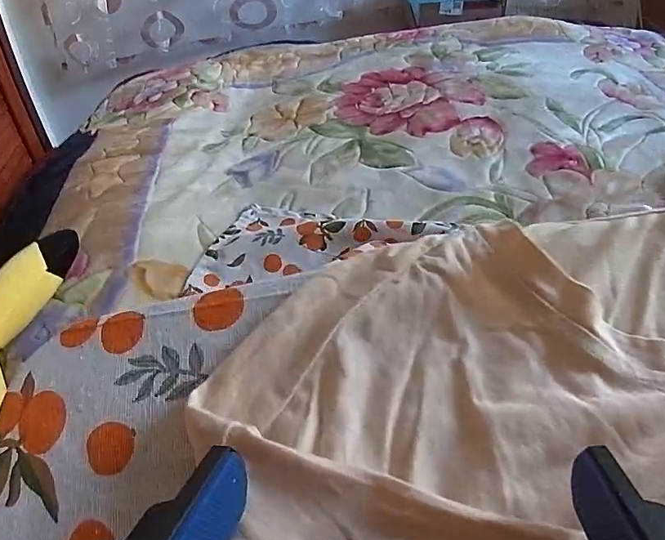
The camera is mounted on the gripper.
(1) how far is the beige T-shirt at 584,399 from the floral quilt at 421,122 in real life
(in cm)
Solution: 68.2 cm
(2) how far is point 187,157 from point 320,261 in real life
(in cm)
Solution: 32.0 cm
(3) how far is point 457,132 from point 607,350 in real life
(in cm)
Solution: 63.0 cm
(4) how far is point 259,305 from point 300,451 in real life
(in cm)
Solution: 6.0 cm
